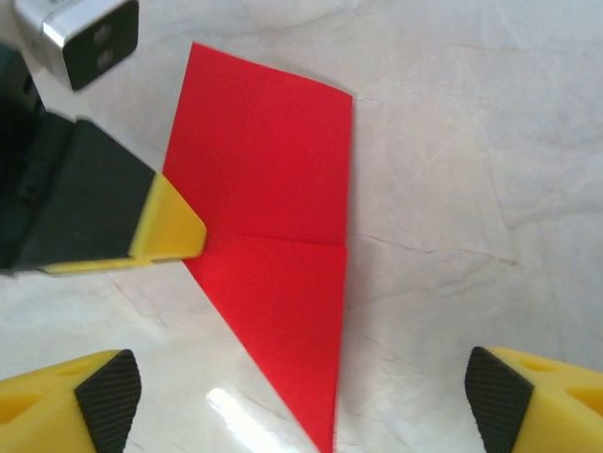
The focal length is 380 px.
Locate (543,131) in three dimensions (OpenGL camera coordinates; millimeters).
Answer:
(116, 45, -180)

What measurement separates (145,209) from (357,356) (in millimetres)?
117

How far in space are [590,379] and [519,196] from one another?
121 millimetres

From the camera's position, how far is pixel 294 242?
7.57 inches

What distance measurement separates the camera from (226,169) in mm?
204

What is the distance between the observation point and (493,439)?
0.082 metres

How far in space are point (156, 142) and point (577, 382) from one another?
11.41 inches

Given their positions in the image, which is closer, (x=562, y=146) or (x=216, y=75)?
(x=562, y=146)

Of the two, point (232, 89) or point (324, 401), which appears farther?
point (232, 89)

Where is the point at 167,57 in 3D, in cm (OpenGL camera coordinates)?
(-11.6, 14.5, -32.0)

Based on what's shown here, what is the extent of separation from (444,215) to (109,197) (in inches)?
5.90

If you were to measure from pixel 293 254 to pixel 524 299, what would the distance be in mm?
105

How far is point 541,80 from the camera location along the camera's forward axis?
18.8cm

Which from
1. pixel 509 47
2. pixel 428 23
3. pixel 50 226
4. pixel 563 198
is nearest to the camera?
pixel 50 226

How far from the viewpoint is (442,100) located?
206 mm

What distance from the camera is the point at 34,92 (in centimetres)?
13.4

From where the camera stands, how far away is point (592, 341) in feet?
0.484

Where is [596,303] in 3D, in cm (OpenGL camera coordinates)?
(11.8, -3.1, -15.1)

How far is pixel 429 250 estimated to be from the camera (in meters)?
0.183

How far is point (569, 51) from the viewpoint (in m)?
0.187

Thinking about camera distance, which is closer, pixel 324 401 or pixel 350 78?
pixel 324 401

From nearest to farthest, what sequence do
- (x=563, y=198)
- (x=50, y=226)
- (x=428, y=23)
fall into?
(x=50, y=226) < (x=563, y=198) < (x=428, y=23)

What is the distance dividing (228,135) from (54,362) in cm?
20.2
